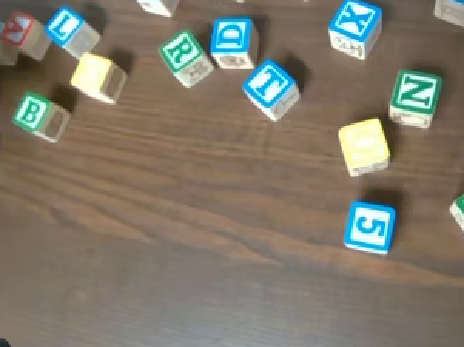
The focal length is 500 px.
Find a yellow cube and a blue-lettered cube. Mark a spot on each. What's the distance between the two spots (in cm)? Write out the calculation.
Yellow cube: pixel (363, 134), depth ≈ 35.1 cm
Blue-lettered cube: pixel (355, 25), depth ≈ 36.9 cm
Difference in the image plane ≈ 8.3 cm
Depth difference = 36.9 − 35.1 = 1.8 cm
Straight-line distance = √(difference in the image plane² + depth difference²) = √(8.3² + 1.8²) = 8.5 cm
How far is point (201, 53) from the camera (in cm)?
39.7
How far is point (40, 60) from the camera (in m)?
0.472
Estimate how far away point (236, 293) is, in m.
0.381
